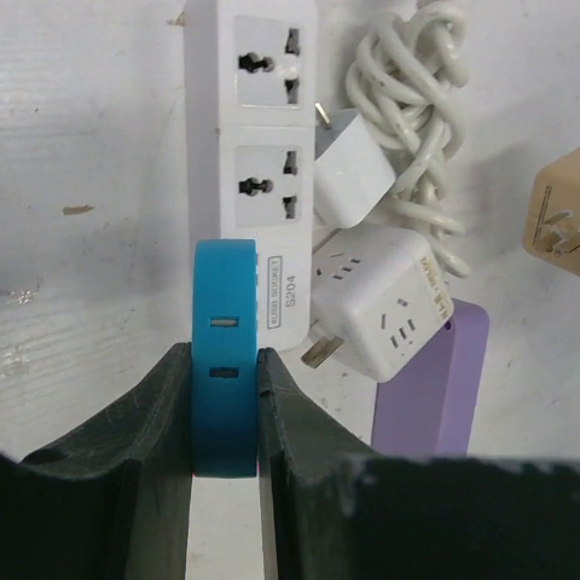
- Leaving out the nearer of the strip and the blue block near [224, 314] to the camera, is the blue block near [224, 314] the one left?
- no
- If someone said the blue block near [224, 314] is nearer the camera than the strip, would they be wrong or right?
- right
- If this picture were rotated 90 degrees clockwise, which of the strip or the blue block near [224, 314] would be further left?
- the blue block
